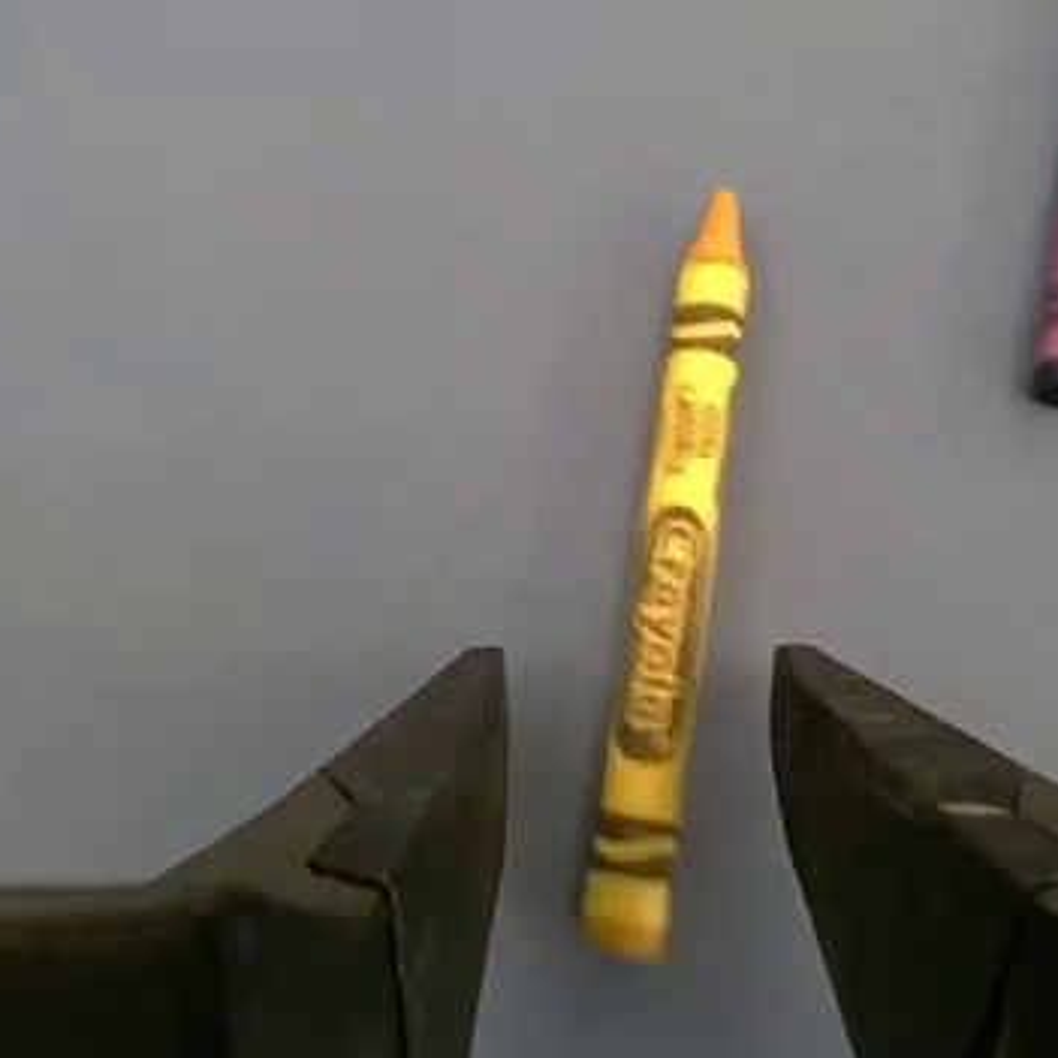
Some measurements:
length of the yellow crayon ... 9.3 centimeters.
